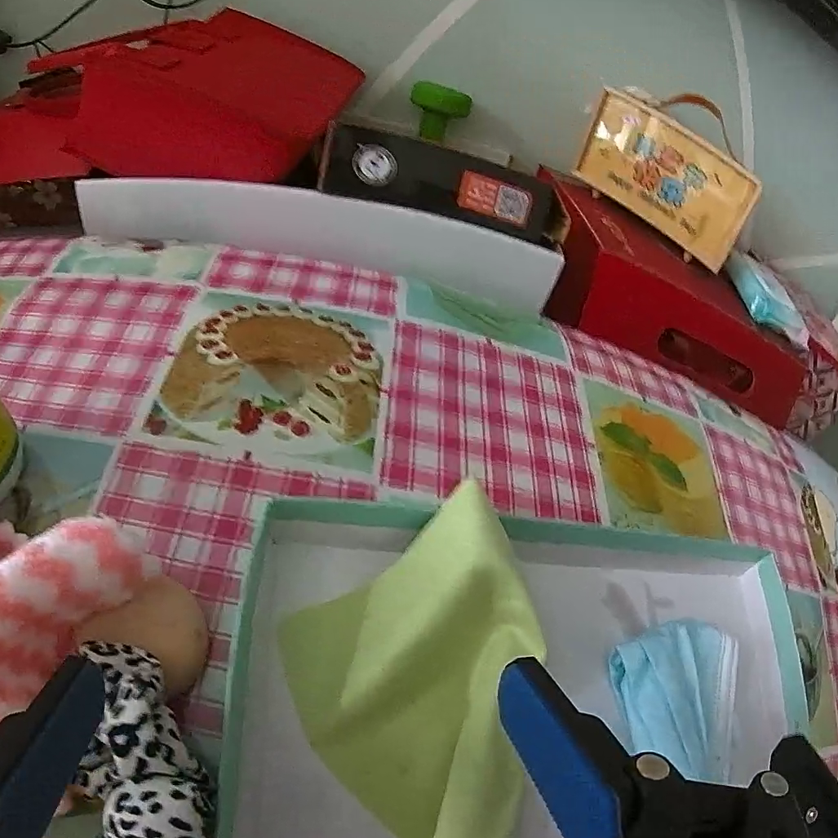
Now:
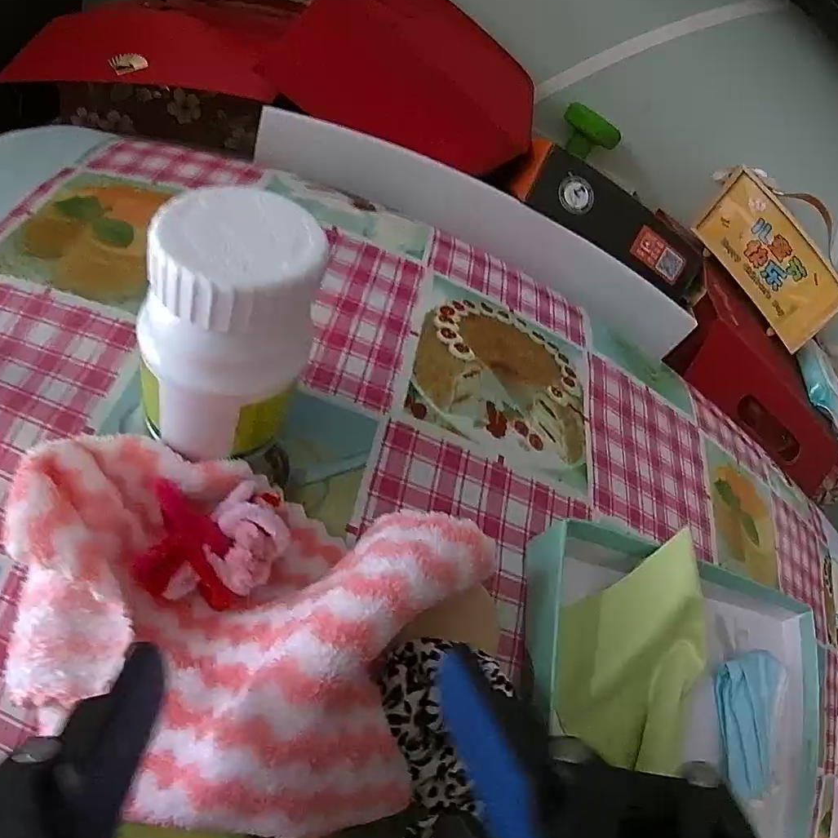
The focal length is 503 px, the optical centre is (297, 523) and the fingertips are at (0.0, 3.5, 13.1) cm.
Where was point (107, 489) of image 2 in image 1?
out of view
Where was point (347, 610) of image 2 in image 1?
out of view
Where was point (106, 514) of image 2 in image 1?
out of view
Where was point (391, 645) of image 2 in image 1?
[29, 643]
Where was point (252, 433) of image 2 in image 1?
out of view
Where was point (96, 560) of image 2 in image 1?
out of view
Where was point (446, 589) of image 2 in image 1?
[57, 586]
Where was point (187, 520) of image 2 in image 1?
out of view
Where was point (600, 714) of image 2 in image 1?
[377, 732]
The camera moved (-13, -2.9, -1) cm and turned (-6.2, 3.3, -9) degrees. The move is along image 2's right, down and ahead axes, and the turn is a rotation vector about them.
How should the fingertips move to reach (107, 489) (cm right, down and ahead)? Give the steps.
Same point in image 1: out of view, so can't triangulate
Depth ≈ 16.2 cm
Right of the camera ≈ -6.5 cm
Down from the camera ≈ -1.2 cm
From the fingertips = (right, down, depth) − fingertips = (-6.5, -1.2, 16.2) − (0.0, 3.5, 13.1) = (-6.5, -4.7, 3.1) cm
Between the fingers? no
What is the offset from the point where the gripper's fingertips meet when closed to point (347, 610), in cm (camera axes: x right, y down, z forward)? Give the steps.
Same point in image 1: out of view, so can't triangulate
Depth ≈ 13.3 cm
Right of the camera = (x − centre x) × depth / focal length = (347 − 297) × 13.3 / 503 = 1.3 cm
Down from the camera = (y − centre y) × depth / focal length = (610 − 523) × 13.3 / 503 = 2.3 cm
From the fingertips = (right, down, depth) − fingertips = (1.3, 2.3, 13.3) − (0.0, 3.5, 13.1) = (1.3, -1.2, 0.2) cm
Between the fingers? maybe
